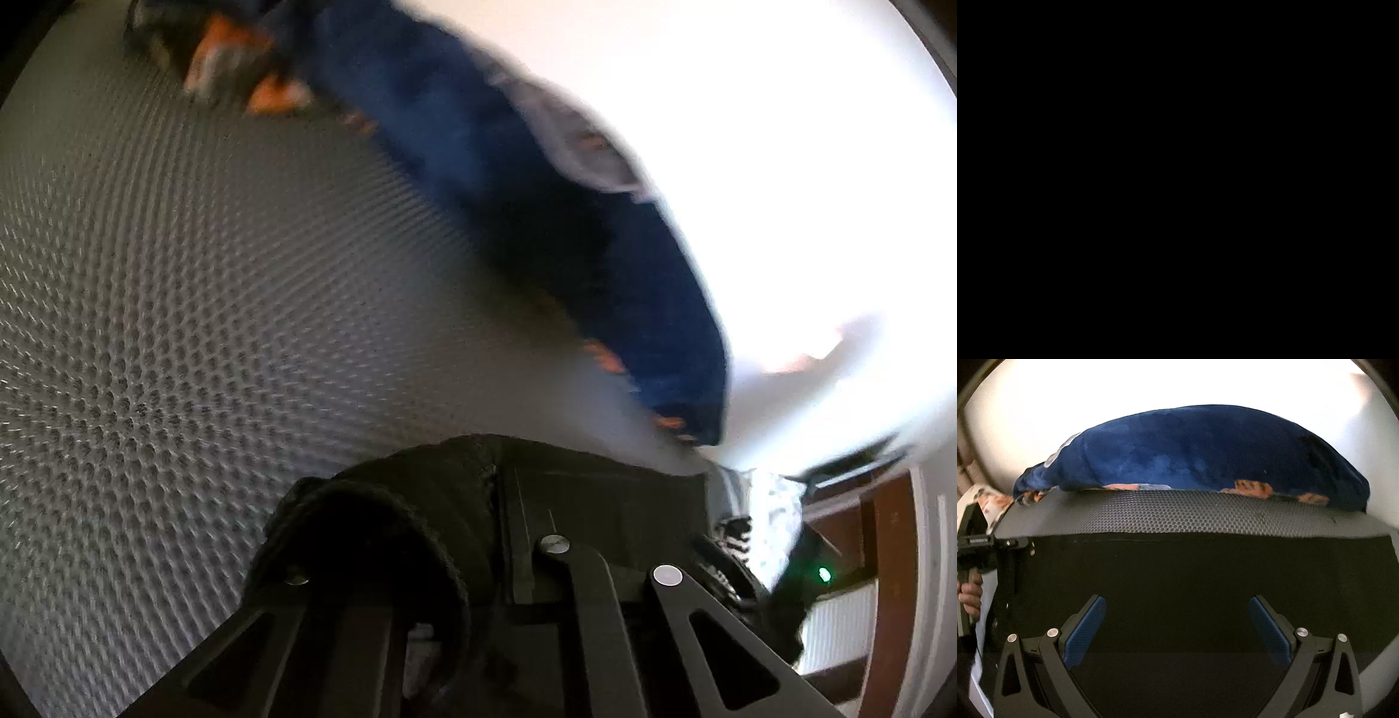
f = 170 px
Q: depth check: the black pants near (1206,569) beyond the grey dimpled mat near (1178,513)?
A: No
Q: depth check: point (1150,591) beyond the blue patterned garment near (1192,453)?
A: No
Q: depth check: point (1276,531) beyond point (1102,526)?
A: No
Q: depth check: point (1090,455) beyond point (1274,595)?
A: Yes
